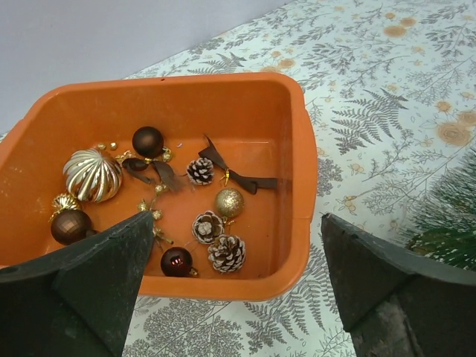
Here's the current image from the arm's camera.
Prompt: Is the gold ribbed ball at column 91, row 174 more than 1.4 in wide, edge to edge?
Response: Yes

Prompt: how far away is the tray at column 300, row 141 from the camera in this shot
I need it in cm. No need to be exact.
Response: 31

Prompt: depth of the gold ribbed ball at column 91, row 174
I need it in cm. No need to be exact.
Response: 38

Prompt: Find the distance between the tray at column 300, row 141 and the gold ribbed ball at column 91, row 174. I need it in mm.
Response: 270

